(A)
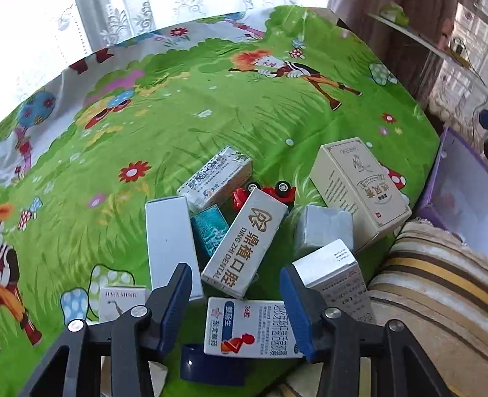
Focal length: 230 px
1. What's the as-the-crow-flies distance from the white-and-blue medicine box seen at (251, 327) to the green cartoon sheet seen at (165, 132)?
25.4 cm
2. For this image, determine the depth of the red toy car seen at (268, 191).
18.8 cm
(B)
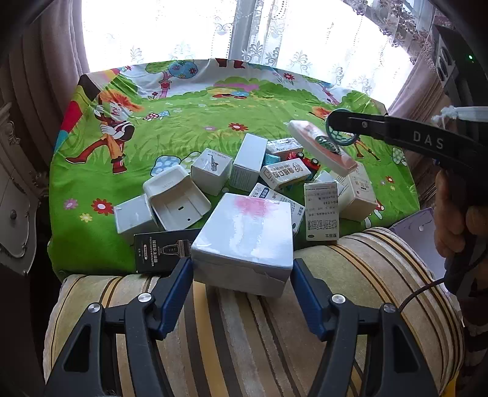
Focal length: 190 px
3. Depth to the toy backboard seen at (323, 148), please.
13.0 cm
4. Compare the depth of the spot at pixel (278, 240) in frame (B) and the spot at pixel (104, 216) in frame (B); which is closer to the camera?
The spot at pixel (278, 240) in frame (B)
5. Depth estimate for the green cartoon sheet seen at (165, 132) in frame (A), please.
28.0 cm
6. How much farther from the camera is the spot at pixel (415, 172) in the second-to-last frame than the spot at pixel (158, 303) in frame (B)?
17.7 cm
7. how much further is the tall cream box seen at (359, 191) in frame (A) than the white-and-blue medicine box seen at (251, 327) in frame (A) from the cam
4.4 cm
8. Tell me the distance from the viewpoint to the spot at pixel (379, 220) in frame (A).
15.8 cm
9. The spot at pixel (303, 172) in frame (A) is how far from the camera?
24.3 cm
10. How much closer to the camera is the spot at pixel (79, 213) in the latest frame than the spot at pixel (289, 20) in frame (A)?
23.6 cm
